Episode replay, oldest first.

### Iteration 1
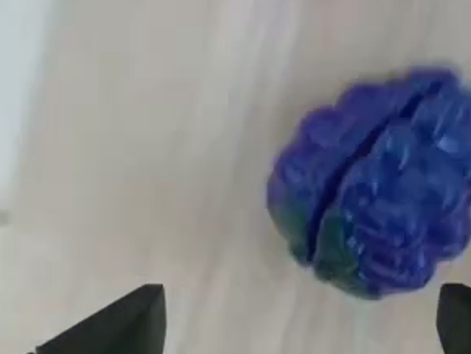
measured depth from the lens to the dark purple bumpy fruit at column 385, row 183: 114 mm
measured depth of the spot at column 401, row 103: 121 mm
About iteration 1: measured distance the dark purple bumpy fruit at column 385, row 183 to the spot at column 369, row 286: 23 mm
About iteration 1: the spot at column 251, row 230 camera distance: 158 mm

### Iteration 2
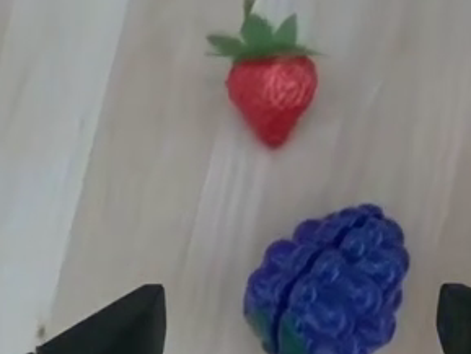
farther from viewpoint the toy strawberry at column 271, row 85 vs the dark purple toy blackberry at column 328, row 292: the toy strawberry

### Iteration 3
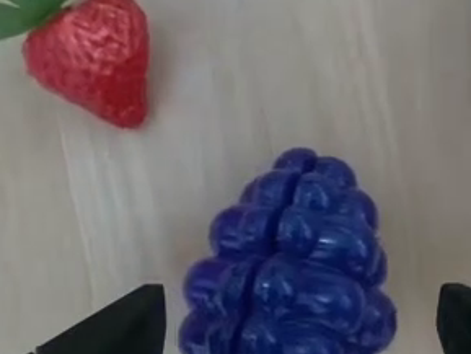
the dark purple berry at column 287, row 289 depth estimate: 108 mm
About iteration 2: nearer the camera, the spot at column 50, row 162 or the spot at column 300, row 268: the spot at column 300, row 268
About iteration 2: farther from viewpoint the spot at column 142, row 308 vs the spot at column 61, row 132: the spot at column 61, row 132
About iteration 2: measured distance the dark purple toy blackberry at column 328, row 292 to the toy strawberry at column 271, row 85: 71 mm
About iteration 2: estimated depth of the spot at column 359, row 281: 159 mm
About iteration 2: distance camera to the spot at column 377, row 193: 200 mm
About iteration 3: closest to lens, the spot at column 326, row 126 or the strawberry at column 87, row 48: the strawberry at column 87, row 48
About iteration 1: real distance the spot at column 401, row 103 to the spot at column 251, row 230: 60 mm
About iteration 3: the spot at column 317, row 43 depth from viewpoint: 147 mm
